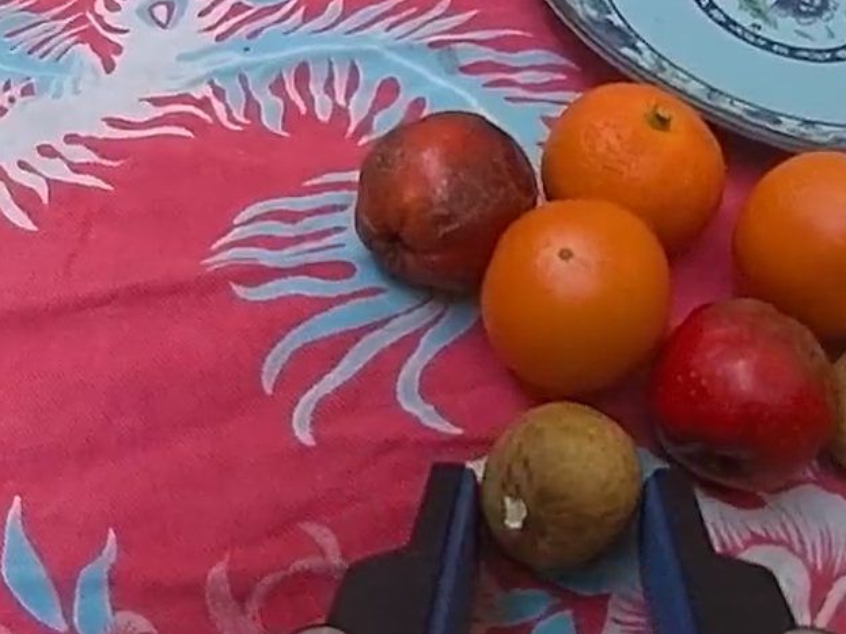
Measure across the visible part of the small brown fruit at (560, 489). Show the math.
Actual size ≈ 2.6 cm
Edges: (523, 565), (599, 412)
Size in pixels = √((599 − 523)² + (565 − 412)²) = 171 px
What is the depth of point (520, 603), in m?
0.123
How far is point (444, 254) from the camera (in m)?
0.137
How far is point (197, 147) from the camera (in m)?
0.169
